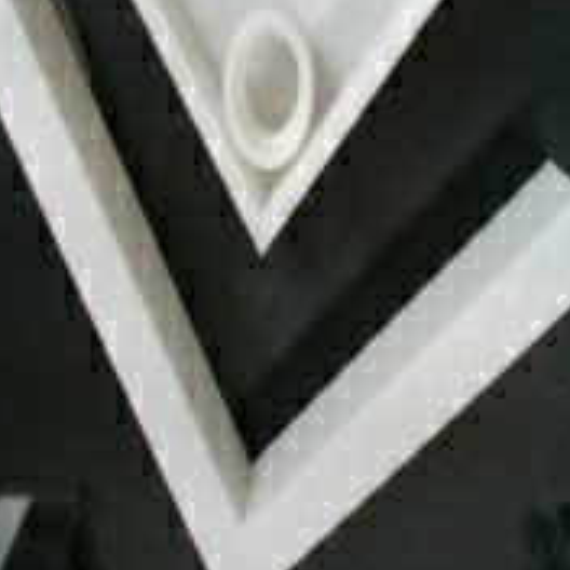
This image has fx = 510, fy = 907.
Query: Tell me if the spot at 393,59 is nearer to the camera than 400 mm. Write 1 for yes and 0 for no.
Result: 1
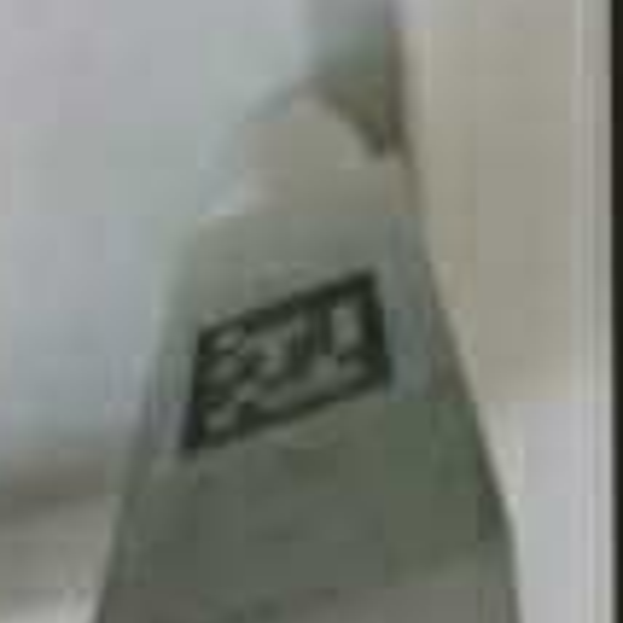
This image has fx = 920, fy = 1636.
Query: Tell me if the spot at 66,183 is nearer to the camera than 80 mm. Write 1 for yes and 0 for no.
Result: 0
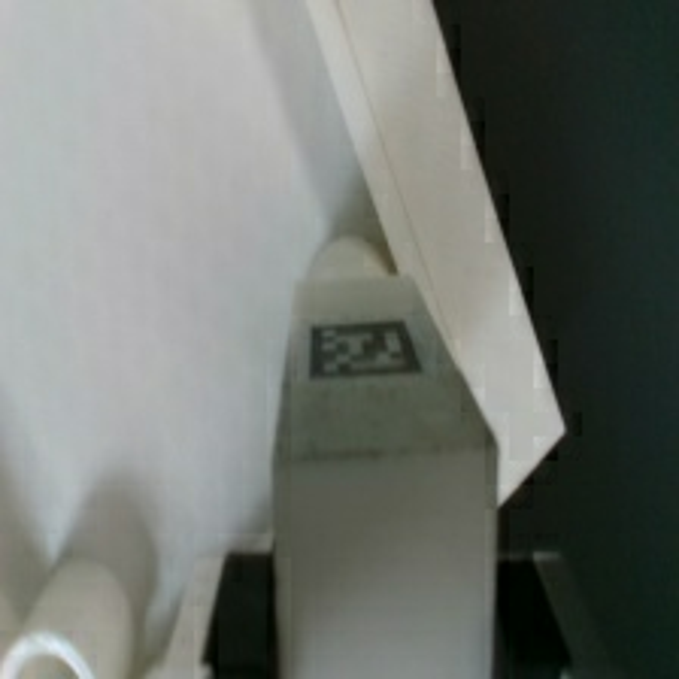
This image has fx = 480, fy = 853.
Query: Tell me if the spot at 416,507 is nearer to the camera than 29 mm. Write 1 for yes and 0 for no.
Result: 0
